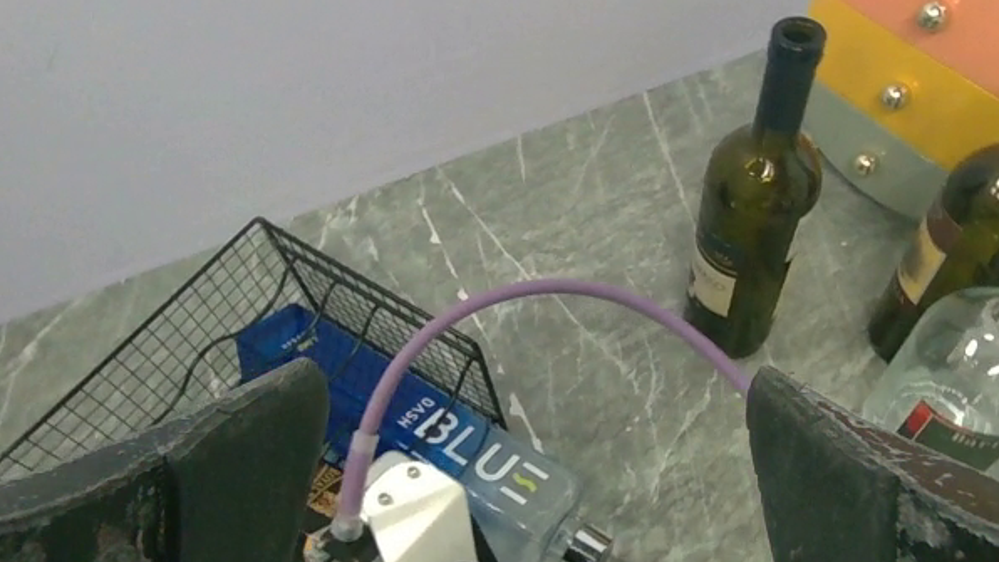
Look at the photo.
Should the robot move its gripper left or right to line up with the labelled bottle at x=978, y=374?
right
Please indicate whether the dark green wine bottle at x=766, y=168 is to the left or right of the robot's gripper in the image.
right
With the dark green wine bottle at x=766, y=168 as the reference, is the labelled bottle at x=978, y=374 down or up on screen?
down
